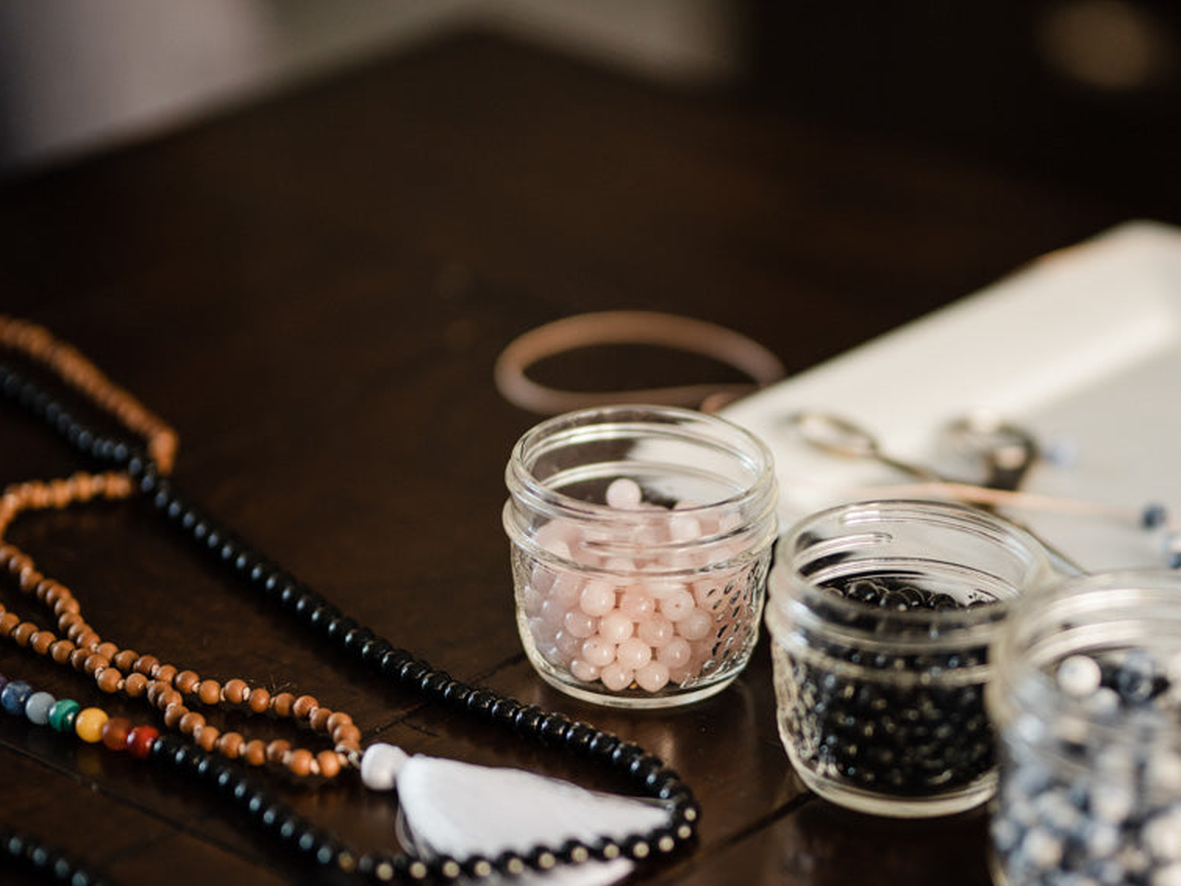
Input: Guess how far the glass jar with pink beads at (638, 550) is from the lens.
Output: 68.4 centimetres
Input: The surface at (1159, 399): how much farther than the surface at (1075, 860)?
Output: 22.3 centimetres
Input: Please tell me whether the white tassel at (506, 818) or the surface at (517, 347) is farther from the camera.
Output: the surface at (517, 347)
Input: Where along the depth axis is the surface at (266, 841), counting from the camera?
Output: 66.3 centimetres
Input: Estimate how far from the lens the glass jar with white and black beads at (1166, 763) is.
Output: 60.7 centimetres
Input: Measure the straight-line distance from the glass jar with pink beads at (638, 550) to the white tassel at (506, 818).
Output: 6.9 centimetres
